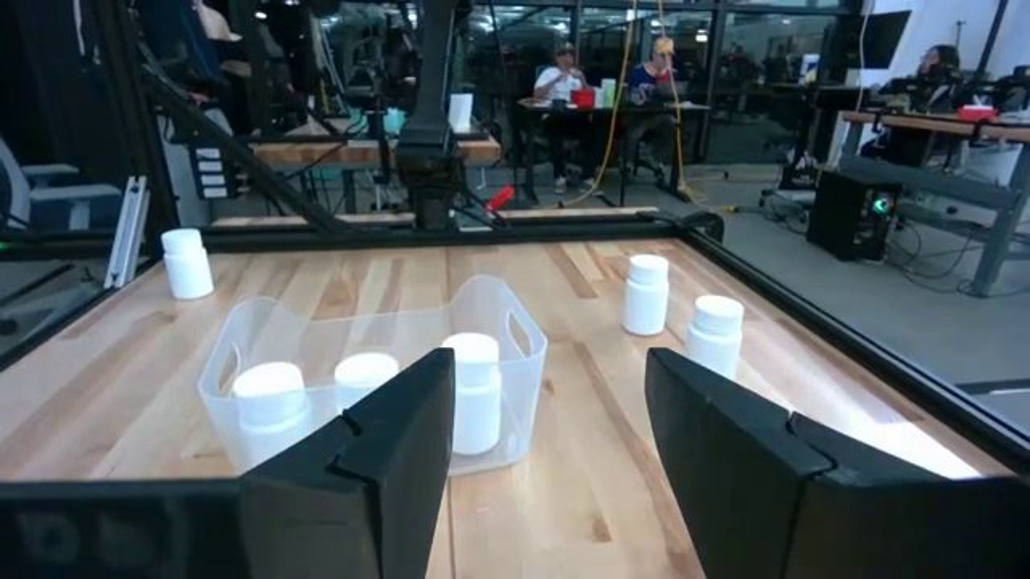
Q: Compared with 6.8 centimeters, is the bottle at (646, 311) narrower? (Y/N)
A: Y
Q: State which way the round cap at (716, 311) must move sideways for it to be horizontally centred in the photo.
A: left
